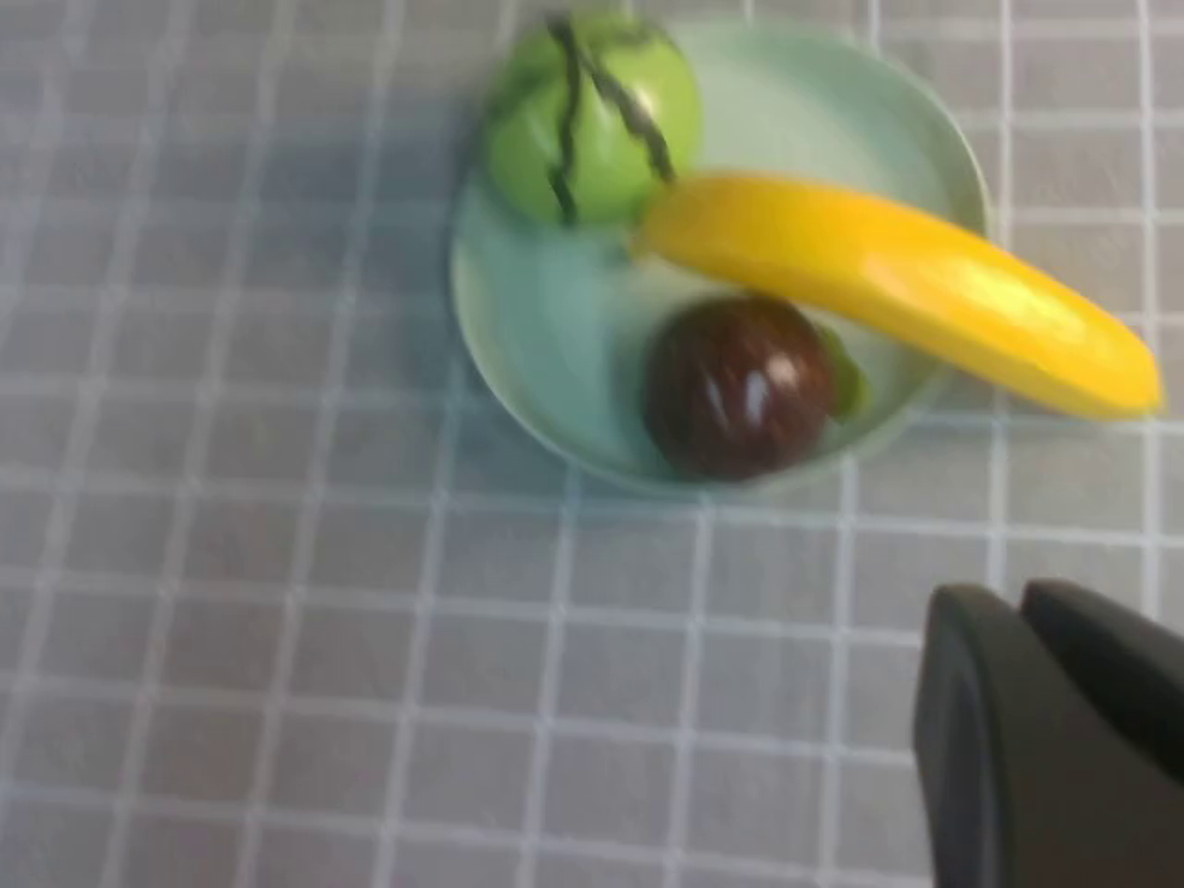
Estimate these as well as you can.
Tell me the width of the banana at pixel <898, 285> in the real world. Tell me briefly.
About 3.7 centimetres across.
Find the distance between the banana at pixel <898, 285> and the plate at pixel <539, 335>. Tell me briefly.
It comes to 13.8 centimetres.
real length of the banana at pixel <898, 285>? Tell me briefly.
It's 16.5 centimetres long.
